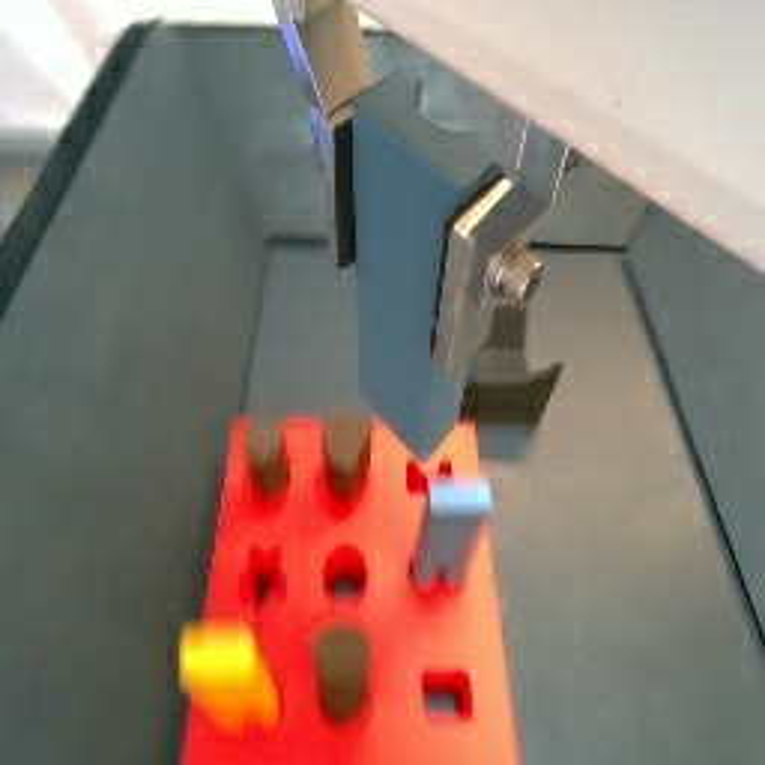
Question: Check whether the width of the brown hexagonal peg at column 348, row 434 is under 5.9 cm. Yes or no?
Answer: Yes

